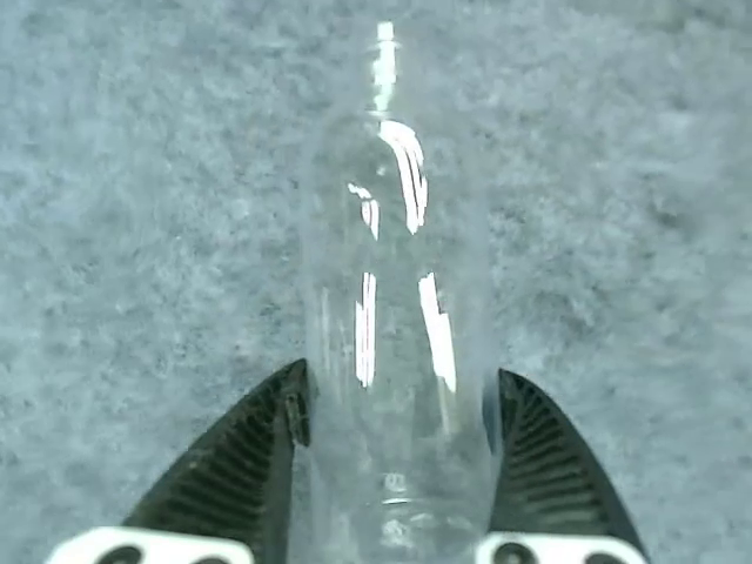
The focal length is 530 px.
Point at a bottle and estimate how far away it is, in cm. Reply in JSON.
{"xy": [405, 429], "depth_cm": 12.7}
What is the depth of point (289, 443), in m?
0.102
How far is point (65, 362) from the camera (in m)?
0.148
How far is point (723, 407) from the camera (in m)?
0.126
